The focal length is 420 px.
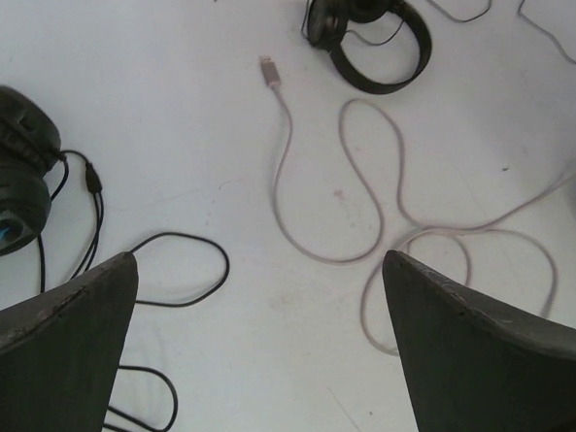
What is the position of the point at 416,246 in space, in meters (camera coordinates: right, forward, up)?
(0.147, 0.489, -0.035)

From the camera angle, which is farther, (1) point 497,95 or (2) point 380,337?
(1) point 497,95

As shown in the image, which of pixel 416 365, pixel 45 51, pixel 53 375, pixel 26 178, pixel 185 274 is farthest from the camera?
pixel 45 51

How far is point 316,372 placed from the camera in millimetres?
411

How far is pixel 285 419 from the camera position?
38.9 cm

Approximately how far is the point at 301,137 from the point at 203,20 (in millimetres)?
219

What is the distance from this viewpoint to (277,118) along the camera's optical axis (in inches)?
20.46

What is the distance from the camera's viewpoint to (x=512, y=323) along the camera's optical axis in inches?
3.44

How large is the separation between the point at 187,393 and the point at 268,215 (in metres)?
0.199

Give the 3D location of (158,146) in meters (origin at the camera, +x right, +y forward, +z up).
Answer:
(-0.149, 0.473, 0.081)

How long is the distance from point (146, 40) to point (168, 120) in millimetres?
129

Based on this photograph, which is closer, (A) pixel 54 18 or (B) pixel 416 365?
(B) pixel 416 365

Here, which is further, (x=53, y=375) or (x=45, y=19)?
(x=45, y=19)

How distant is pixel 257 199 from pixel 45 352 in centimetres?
39.1

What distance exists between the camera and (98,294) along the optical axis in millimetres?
110

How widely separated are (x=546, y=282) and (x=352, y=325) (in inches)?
9.86

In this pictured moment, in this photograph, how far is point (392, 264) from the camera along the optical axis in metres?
0.143

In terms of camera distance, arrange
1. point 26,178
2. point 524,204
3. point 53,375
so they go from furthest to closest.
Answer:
point 524,204 → point 26,178 → point 53,375

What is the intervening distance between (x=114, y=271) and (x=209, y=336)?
0.981 feet

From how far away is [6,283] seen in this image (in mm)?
382

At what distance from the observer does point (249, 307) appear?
422mm

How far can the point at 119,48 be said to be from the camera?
515 millimetres

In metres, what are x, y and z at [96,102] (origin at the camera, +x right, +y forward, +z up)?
(-0.226, 0.478, 0.134)
